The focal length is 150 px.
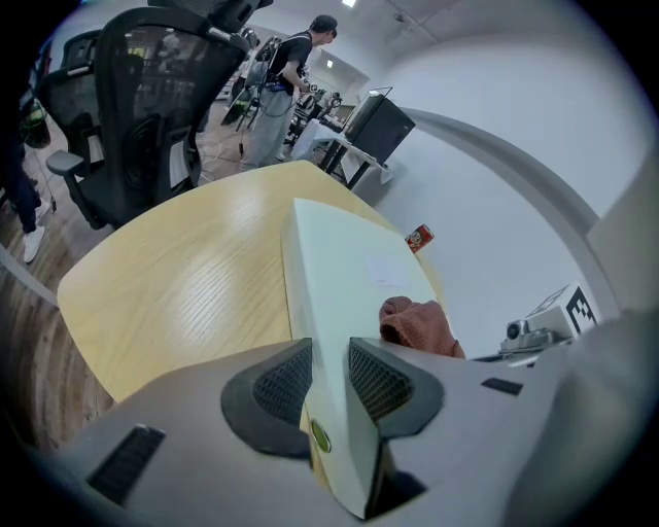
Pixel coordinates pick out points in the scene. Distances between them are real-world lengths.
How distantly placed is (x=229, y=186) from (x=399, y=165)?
183.2cm

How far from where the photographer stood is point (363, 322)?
5.24 inches

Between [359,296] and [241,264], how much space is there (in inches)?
5.15

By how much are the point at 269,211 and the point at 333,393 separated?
242 millimetres

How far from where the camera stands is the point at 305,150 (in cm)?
125.7

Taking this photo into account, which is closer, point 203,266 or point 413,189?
point 203,266

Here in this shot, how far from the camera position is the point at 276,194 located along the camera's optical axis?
264 millimetres

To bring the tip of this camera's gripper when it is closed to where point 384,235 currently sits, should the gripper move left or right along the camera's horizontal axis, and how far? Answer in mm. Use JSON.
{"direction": "right", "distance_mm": 82}

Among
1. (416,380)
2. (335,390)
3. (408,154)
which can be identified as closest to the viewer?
(416,380)

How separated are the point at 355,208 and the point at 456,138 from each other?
1447 mm

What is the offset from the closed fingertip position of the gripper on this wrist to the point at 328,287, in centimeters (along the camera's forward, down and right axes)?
(2.4, -3.1, -1.0)

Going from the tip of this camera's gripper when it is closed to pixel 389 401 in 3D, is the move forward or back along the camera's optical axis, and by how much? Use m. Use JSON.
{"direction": "back", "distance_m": 0.044}

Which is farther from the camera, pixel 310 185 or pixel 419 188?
pixel 419 188

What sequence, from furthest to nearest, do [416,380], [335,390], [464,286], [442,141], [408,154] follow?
1. [408,154]
2. [442,141]
3. [464,286]
4. [335,390]
5. [416,380]

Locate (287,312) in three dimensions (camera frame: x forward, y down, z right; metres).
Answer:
(0.155, 0.052, -0.046)

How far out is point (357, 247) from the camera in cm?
19.0

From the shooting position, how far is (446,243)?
901 millimetres

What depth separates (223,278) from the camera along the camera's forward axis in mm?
138

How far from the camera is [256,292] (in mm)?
149

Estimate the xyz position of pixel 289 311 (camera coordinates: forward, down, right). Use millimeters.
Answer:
(150, 50, -42)

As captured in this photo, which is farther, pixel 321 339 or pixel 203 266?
pixel 203 266

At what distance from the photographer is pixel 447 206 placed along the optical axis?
3.086 ft

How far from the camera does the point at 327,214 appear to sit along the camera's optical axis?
19.5 centimetres

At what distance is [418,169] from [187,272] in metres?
1.730

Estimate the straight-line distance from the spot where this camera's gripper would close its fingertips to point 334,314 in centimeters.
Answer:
1.8

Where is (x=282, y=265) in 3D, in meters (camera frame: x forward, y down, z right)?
(0.185, 0.003, -0.060)

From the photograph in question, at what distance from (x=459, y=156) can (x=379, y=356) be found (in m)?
1.552
